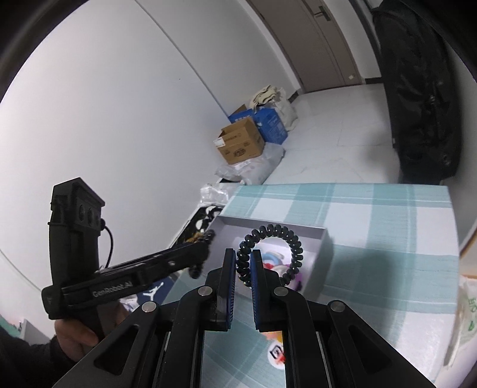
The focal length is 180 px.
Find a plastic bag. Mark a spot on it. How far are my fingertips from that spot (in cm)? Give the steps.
Where the fingertips would meet: at (244, 257), depth ≈ 12.9 cm
Plastic bag: at (252, 171), depth ≈ 110.0 cm
Ahead = object depth - fingertip depth = 110.0 - 12.9 = 97.1 cm
Right of the fingertips ≈ 5.5 cm
Down from the fingertips ≈ -24.9 cm
Straight-line distance = √(ahead² + right² + down²) = √(97.1² + 5.5² + (-24.9)²) = 100.4 cm
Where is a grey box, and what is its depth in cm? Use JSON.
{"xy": [231, 231], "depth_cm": 32.0}
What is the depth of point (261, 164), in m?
1.121
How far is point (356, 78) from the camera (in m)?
1.469
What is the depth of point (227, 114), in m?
1.318
